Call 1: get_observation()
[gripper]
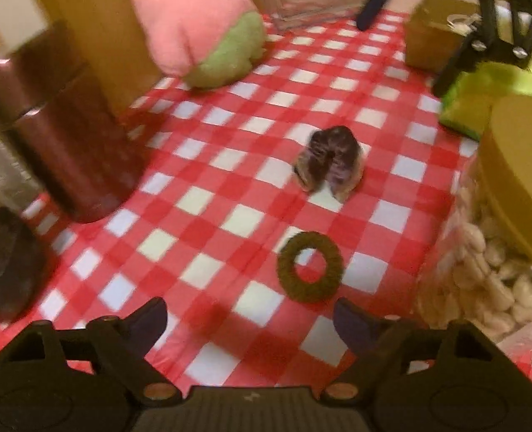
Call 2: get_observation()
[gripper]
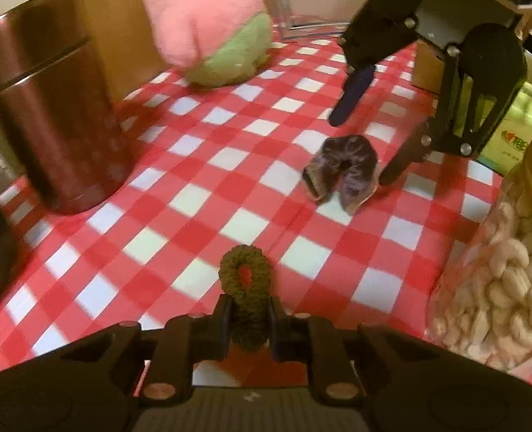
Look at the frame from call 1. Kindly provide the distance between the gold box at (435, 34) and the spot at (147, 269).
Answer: It comes to 411 millimetres.
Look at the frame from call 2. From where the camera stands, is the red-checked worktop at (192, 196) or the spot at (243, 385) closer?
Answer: The spot at (243, 385) is nearer.
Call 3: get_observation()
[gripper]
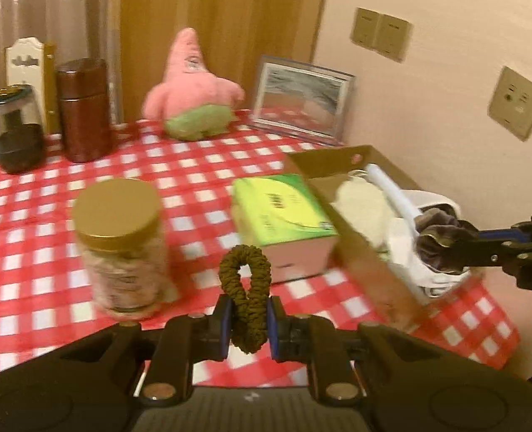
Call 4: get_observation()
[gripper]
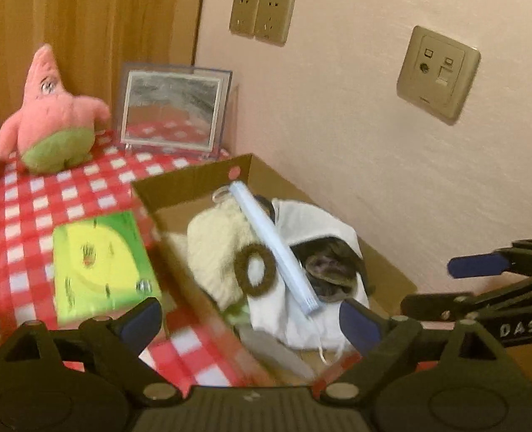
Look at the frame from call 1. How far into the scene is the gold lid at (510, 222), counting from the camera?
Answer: About 83 millimetres.
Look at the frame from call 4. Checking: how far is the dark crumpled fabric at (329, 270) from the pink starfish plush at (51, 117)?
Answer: About 505 millimetres.
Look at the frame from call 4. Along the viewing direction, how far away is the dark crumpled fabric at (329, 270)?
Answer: I'd say 328 millimetres.
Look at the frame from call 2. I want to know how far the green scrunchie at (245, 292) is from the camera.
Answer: Its depth is about 149 millimetres.
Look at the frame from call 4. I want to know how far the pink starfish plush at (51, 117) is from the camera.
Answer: The depth is 427 millimetres.
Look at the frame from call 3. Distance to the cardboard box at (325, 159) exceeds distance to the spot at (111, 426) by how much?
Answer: The gap is 544 millimetres.
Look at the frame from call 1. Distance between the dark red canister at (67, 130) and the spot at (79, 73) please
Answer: About 54 millimetres, straight-line.
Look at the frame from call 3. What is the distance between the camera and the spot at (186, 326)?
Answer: The camera is 90 millimetres from the spot at (186, 326).
